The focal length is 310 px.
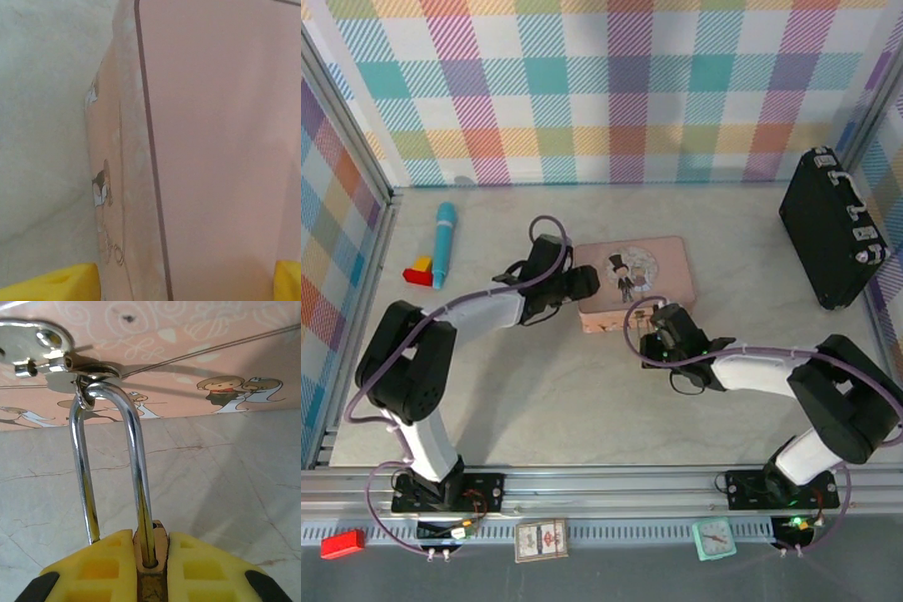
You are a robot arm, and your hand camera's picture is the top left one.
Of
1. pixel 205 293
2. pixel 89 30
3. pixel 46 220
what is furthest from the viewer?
pixel 89 30

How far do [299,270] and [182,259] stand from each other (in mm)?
32

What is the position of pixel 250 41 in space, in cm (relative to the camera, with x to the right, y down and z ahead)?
(3.8, -4.1, 11.6)

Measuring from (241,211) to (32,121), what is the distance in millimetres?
108

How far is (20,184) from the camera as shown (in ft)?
0.486

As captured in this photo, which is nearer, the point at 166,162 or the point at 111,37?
the point at 166,162

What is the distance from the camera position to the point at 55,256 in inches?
5.79

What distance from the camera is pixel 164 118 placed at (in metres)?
0.097

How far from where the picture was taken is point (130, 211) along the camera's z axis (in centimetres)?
10.6

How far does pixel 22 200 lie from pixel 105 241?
42mm

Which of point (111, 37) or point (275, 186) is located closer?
point (275, 186)

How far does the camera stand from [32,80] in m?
0.160

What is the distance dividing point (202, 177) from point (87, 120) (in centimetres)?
8.3

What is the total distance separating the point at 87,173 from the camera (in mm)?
159

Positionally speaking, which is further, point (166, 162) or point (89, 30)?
point (89, 30)

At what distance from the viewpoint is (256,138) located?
107 mm

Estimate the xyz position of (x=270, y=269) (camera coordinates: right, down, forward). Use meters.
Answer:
(0.039, 0.039, 0.097)

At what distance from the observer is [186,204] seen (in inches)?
3.69

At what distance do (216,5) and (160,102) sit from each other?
4.6 cm

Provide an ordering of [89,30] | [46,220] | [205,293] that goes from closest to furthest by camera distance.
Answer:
[205,293] < [46,220] < [89,30]

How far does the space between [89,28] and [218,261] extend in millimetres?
140

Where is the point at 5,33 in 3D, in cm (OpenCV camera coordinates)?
(-6.9, -5.6, 16.0)

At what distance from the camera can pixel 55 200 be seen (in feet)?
0.498
